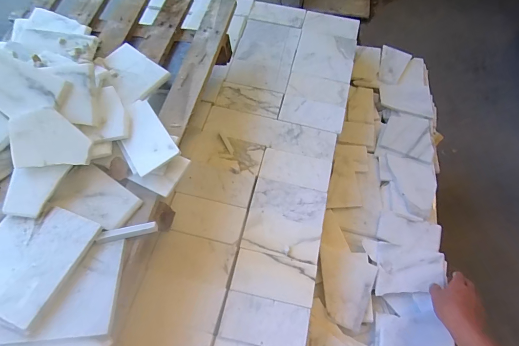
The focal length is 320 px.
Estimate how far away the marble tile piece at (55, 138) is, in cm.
46.7
